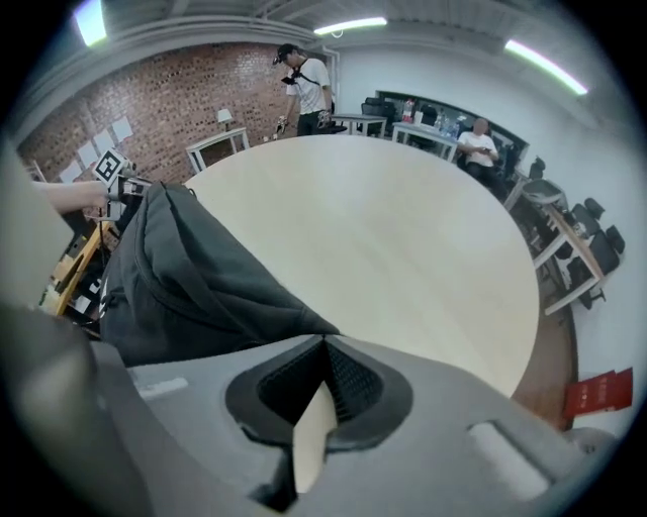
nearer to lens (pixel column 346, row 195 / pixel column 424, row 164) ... pixel column 346, row 195
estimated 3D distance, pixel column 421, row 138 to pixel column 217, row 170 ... 384.1 centimeters
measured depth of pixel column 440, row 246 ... 18.5 centimeters
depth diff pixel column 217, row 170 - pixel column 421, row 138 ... -196.9 centimeters
